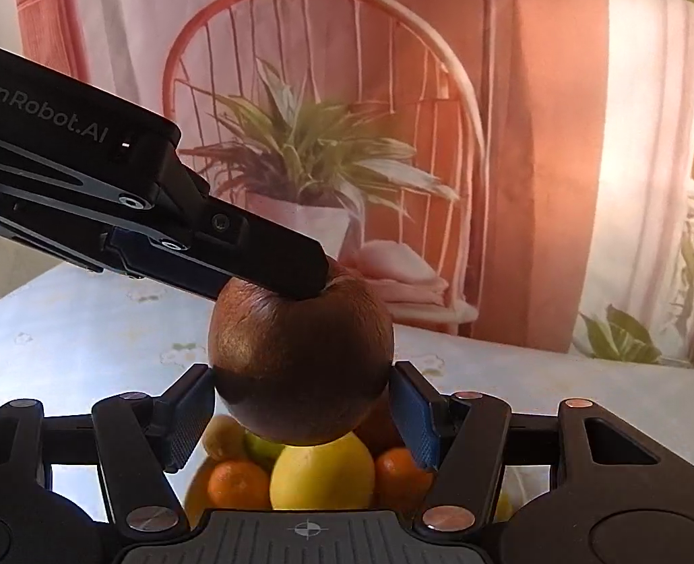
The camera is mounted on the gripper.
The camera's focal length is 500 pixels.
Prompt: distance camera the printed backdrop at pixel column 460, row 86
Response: It's roughly 426 mm from the lens.

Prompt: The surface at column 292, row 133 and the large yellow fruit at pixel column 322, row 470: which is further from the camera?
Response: Probably the surface at column 292, row 133.

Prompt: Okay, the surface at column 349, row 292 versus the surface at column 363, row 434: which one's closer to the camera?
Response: That's the surface at column 349, row 292.

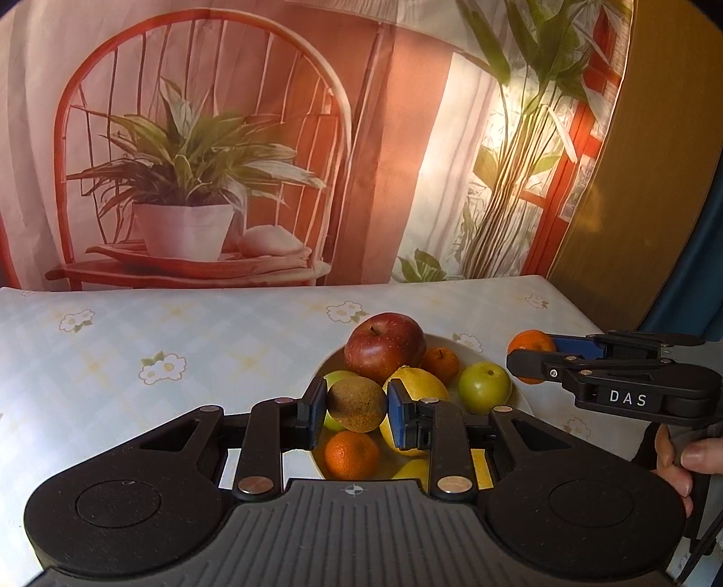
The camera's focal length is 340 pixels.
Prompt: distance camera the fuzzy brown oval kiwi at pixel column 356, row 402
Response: It's roughly 138 mm from the lens.

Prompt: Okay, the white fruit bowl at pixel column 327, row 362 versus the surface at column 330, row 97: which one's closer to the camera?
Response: That's the white fruit bowl at pixel column 327, row 362.

